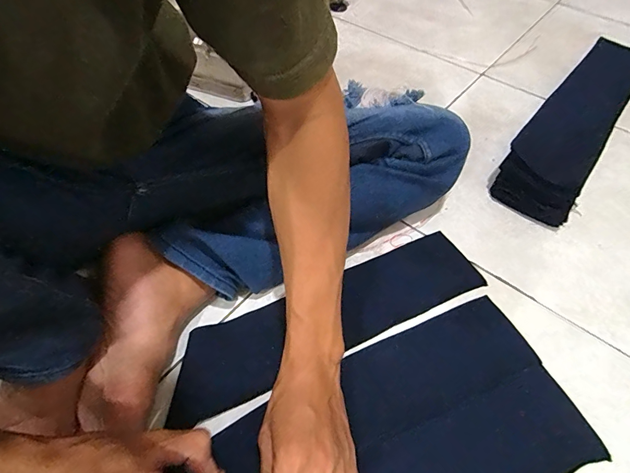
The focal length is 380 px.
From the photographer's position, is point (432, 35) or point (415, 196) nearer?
point (415, 196)

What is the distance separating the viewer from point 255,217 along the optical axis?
42.5 centimetres

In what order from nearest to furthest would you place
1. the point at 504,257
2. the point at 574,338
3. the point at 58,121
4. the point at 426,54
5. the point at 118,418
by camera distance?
the point at 58,121, the point at 118,418, the point at 574,338, the point at 504,257, the point at 426,54

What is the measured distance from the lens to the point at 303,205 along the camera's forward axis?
32.6 centimetres

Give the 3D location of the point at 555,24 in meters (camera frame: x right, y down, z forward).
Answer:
(0.529, -0.467, 0.843)

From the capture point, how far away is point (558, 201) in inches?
18.95

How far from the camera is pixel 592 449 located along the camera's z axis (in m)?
0.349

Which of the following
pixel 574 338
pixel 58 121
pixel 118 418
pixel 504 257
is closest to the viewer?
pixel 58 121

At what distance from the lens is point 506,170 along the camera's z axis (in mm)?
515

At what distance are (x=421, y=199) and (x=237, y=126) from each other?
22.8 centimetres

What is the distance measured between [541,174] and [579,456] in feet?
1.052

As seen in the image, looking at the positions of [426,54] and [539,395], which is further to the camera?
[426,54]

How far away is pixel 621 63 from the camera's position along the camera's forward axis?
625mm

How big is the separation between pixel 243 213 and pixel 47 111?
0.741 feet

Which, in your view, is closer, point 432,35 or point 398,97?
point 398,97

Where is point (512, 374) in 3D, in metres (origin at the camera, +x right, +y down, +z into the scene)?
(0.202, 0.140, 0.390)

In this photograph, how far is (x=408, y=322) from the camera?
0.426 meters

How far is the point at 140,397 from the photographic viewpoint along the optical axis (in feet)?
1.095

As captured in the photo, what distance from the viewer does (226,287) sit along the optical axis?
0.403 m

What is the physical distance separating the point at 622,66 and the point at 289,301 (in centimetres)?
68.0

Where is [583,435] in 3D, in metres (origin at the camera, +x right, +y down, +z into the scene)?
(0.250, 0.185, 0.357)

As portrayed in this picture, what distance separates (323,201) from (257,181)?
0.127 meters

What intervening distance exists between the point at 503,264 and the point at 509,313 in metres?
0.069
